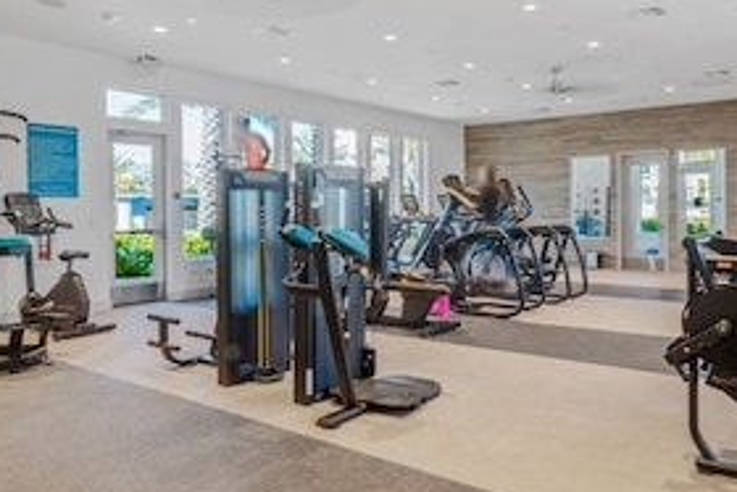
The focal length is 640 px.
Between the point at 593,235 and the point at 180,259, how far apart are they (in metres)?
9.13

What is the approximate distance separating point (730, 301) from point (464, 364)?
2.78 meters

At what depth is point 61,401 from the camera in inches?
182

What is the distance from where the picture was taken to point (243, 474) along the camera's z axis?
10.6 ft

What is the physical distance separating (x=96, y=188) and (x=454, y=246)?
480 cm

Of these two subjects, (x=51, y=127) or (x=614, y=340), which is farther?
(x=51, y=127)

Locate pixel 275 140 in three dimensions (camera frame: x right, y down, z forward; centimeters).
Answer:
(-162, -191, 1144)

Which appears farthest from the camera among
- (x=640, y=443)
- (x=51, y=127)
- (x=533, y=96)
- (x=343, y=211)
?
(x=533, y=96)

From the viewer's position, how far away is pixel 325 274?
403 cm

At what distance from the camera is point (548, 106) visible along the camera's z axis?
13.1 m

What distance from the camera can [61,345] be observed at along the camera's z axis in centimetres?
655

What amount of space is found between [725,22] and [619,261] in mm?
7698

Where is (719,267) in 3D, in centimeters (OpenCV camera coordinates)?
(174, 10, 306)

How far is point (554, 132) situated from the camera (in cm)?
1477

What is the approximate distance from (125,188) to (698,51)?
817 cm

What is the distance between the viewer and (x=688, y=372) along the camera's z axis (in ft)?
10.8

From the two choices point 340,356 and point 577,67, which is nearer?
point 340,356

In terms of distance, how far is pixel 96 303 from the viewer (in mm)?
8734

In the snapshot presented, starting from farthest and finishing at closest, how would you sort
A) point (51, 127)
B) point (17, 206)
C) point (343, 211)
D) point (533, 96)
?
point (533, 96), point (51, 127), point (17, 206), point (343, 211)

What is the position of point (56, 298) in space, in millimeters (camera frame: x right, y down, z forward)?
(-3092, 504, 6649)

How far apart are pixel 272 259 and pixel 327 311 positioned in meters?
1.14

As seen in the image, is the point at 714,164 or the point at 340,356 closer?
the point at 340,356

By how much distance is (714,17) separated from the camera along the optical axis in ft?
22.3
